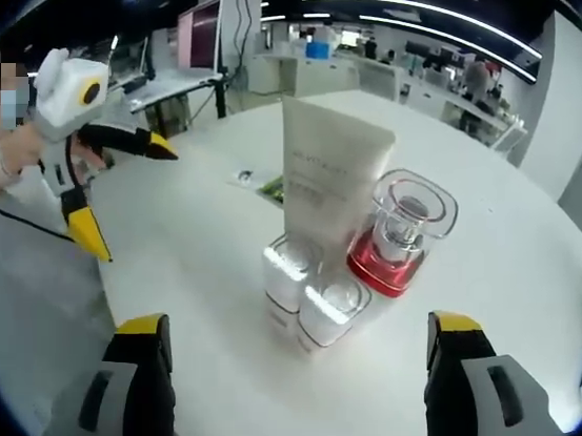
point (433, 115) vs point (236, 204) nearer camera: point (236, 204)
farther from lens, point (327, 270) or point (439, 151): point (439, 151)
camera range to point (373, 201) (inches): 3.9
